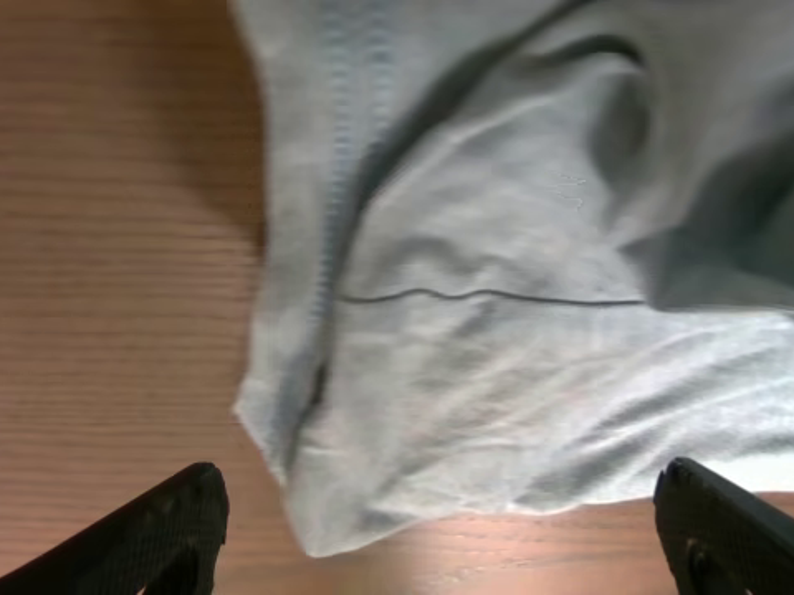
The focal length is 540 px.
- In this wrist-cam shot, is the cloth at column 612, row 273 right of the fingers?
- yes
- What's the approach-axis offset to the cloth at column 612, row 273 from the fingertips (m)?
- 0.04 meters
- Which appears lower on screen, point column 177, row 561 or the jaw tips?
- point column 177, row 561
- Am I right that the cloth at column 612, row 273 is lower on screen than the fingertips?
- no
